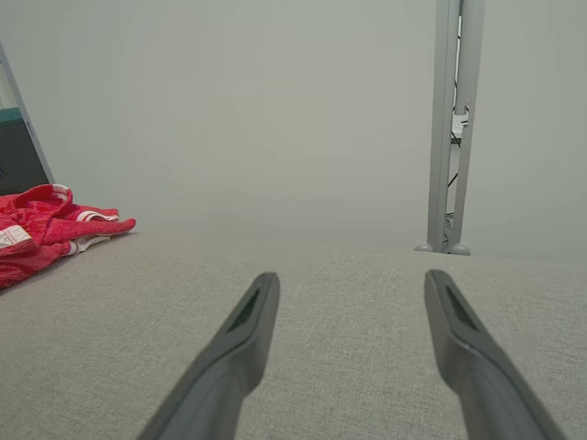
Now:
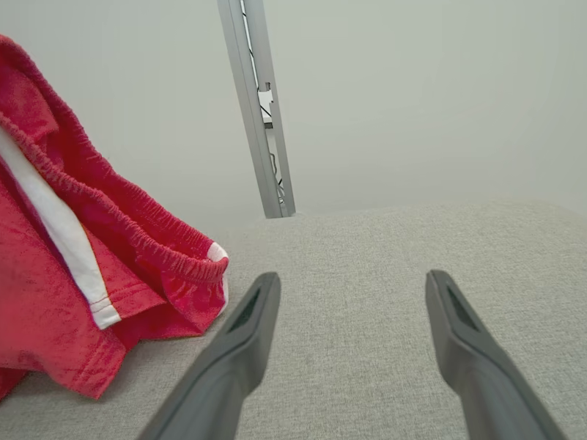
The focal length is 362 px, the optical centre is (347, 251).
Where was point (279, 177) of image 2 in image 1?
[450, 210]
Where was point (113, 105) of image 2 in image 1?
[311, 117]
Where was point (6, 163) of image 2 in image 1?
moved
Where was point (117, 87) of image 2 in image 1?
[318, 100]
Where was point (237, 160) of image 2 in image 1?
[413, 184]
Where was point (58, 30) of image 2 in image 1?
[280, 42]
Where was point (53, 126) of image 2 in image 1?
moved
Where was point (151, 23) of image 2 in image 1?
[364, 40]
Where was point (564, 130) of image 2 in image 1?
out of view
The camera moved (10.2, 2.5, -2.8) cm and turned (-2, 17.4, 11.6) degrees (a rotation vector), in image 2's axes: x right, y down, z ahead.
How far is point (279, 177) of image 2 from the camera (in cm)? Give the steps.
Same point in image 1: (450, 210)
Lens distortion: small
Without the rotation = (450, 210) rotated by (2, -17.4, -11.6) degrees = (327, 190)
Shift in x = 327 - 279 = 48 px
Pixels from centre = 327 - 347 = -20 px
Depth = (focal length * move right - pixels from centre * move ahead) / shift = (362 * 10.2 - (-20) * (-2.8)) / 48 = (3692.4 - 56) / 48 = 3636.4 / 48 = 75.8 cm
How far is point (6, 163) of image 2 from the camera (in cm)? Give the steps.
Same point in image 1: it moved, so can't triangulate
Estimated depth: about 18.8 cm
